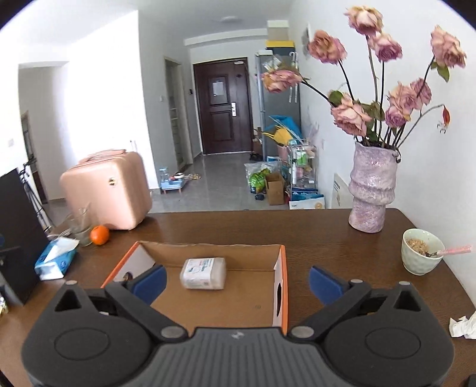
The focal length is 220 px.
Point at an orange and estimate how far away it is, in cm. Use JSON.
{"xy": [100, 234], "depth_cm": 57.7}
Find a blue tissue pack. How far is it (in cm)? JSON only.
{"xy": [54, 257], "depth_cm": 44.1}
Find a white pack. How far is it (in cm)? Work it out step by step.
Position in the image: (203, 273)
Edge pixels: (180, 273), (226, 273)
Size in pixels = 226 - 180 = 46 px
True size ≈ 9.2 cm
Depth = focal length * true size / size in pixels = 220 * 9.2 / 46 = 44.0 cm
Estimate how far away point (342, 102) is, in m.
0.33
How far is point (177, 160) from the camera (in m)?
3.64
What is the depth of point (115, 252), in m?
0.56
